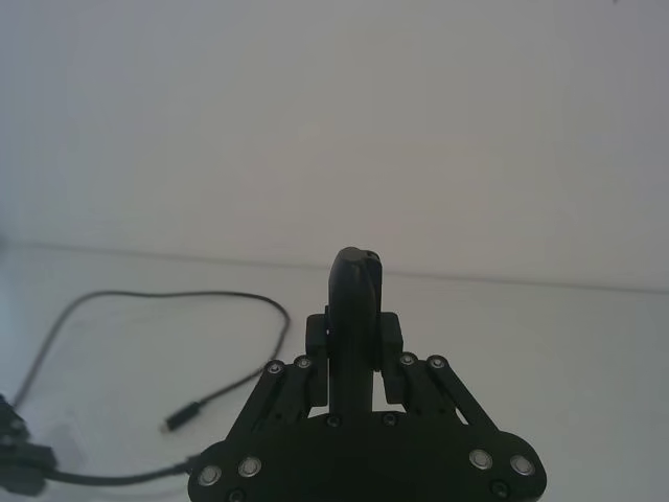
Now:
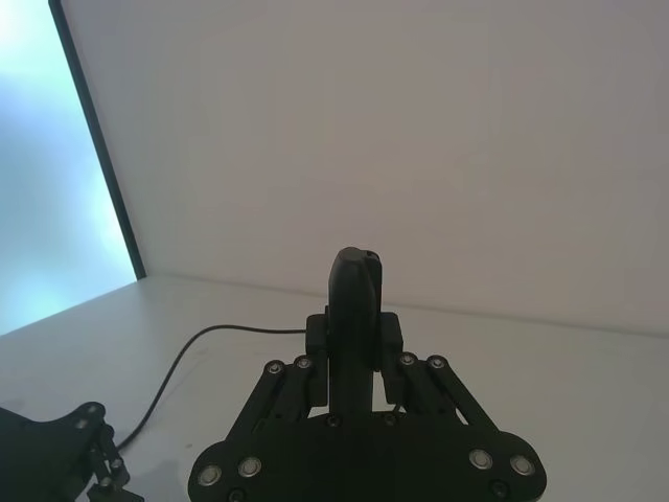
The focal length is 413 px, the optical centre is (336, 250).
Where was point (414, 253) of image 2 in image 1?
[297, 215]
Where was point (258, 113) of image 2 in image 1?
[131, 69]
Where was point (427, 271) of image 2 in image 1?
[309, 231]
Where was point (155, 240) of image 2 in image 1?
[11, 204]
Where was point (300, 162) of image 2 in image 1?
[181, 124]
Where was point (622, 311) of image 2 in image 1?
[466, 260]
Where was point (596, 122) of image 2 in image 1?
[446, 102]
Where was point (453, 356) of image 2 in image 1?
hidden
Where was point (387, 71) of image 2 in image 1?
[267, 38]
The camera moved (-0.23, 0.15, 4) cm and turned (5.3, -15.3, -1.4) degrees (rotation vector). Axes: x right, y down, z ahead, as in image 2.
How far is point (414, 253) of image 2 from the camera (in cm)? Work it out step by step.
Match in image 1: (297, 215)
Lens distortion: small
Corrected for the turn = (297, 215) rotated by (-5.3, 15.3, 1.4) degrees = (409, 254)
Shift in x = 409 - 414 = -5 px, too small to triangulate
Estimated depth: about 61.2 cm
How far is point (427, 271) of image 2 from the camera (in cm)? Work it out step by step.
Match in image 1: (309, 231)
Lens distortion: small
Corrected for the turn = (309, 231) rotated by (-5.3, 15.3, 1.4) degrees = (421, 270)
Shift in x = 421 - 427 = -6 px, too small to triangulate
Estimated depth: about 61.3 cm
